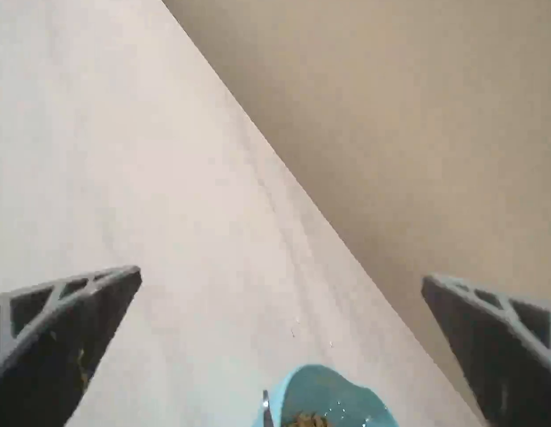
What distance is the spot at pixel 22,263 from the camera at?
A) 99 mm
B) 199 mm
B
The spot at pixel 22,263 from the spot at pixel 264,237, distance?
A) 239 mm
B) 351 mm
B
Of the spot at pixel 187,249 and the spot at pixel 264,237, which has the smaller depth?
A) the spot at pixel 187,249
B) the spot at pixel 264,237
A
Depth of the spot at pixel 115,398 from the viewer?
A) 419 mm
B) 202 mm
B
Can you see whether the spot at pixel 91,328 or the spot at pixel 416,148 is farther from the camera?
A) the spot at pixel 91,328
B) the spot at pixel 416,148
B
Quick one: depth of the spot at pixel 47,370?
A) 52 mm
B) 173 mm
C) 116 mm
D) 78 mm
D
